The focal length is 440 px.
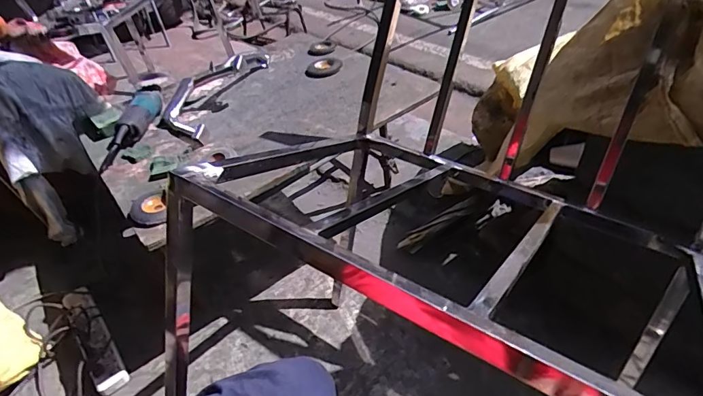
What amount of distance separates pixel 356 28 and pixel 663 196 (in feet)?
7.566

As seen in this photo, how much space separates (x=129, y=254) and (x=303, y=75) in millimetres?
764

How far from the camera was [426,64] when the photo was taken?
2.536 m

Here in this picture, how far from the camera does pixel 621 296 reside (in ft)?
3.031

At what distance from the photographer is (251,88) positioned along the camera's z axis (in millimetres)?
1218

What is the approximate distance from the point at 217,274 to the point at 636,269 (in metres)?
0.995

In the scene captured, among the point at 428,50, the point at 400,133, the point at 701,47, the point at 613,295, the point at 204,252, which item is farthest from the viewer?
the point at 428,50

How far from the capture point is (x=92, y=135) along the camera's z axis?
1.106 meters

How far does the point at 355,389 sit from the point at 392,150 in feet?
1.694

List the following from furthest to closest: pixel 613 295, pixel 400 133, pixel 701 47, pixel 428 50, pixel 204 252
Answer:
pixel 428 50
pixel 400 133
pixel 204 252
pixel 613 295
pixel 701 47

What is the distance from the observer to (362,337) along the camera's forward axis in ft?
3.419

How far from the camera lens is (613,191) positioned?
850mm

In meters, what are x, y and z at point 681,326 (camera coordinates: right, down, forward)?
(0.522, 0.203, 0.696)

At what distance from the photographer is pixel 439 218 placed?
1227mm

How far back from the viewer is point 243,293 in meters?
1.156

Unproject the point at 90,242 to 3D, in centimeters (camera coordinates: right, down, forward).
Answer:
(-81.8, 14.0, 138.1)

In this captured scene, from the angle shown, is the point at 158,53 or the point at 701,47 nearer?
the point at 701,47

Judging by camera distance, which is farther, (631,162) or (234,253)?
(234,253)

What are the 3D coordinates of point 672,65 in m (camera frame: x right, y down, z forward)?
(0.458, -0.188, 0.627)

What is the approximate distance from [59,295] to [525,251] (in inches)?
46.60

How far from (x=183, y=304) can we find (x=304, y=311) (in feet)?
0.978

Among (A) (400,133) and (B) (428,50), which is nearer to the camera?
(A) (400,133)

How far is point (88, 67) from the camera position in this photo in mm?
1623
